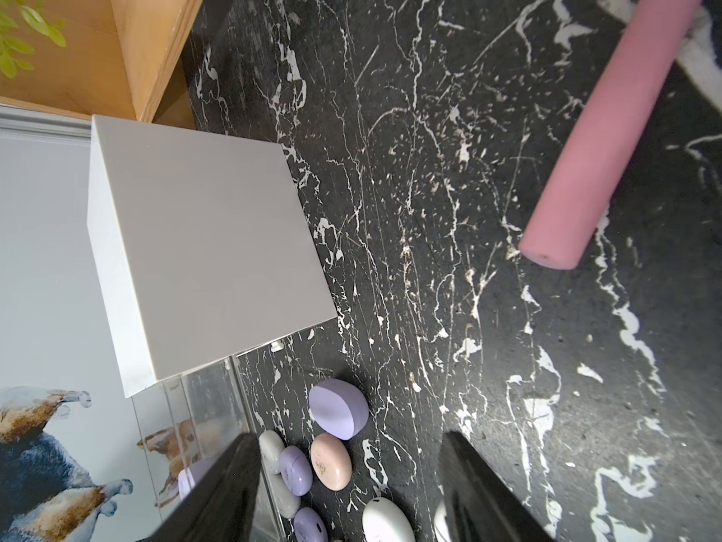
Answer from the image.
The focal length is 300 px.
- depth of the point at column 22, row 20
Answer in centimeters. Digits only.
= 21.0
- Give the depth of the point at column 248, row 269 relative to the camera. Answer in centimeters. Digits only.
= 23.1
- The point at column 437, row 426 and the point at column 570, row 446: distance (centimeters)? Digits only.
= 8.2
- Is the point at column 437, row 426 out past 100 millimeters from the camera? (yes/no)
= yes
